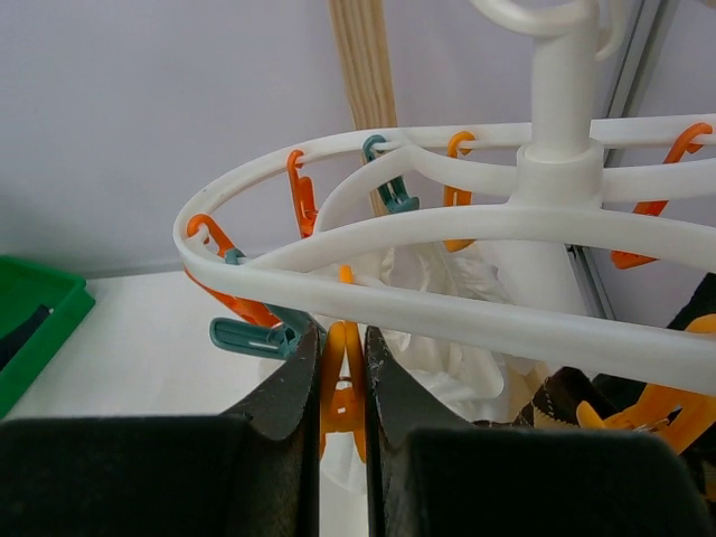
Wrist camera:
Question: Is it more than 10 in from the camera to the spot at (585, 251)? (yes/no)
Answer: yes

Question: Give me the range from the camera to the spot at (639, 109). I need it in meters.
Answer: 0.50 m

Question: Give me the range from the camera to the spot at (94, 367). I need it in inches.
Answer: 28 in

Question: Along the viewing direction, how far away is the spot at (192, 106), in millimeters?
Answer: 575 mm

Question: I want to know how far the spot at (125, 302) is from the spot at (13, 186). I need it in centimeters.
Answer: 25 cm

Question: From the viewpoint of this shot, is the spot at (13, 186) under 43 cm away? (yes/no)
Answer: no

